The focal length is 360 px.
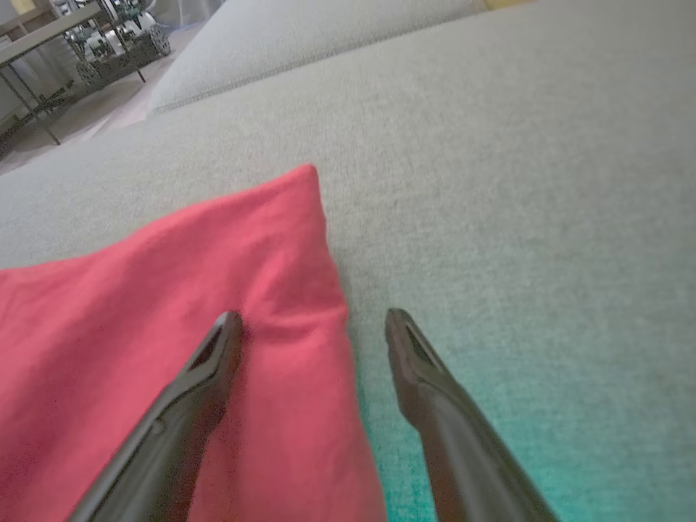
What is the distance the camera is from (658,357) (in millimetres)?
108

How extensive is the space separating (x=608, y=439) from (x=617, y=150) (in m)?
0.116

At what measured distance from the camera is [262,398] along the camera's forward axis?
92mm

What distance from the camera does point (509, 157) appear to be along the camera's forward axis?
6.57 inches

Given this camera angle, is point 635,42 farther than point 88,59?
No

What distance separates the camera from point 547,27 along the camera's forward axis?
0.254m

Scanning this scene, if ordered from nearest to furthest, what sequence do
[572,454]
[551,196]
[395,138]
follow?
1. [572,454]
2. [551,196]
3. [395,138]

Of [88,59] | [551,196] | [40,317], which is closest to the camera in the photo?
[40,317]

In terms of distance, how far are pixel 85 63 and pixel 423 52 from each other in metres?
2.888

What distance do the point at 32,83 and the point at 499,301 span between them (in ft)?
10.529

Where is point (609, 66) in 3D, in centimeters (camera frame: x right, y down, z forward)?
(13.7, -10.2, 20.0)

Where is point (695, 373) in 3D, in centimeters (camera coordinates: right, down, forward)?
(9.3, 3.0, 10.3)

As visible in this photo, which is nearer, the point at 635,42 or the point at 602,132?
the point at 602,132

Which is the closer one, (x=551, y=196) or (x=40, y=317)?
(x=40, y=317)

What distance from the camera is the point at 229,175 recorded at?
215mm

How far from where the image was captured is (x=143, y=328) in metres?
0.109

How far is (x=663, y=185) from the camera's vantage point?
0.463 ft

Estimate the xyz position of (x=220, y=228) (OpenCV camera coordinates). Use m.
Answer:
(-0.043, -0.011, 0.118)

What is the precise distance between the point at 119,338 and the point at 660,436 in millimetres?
152

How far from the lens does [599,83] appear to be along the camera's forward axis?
0.628 feet

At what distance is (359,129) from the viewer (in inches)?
8.37

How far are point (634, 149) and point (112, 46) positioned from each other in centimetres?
301.5

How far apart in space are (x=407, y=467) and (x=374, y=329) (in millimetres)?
43
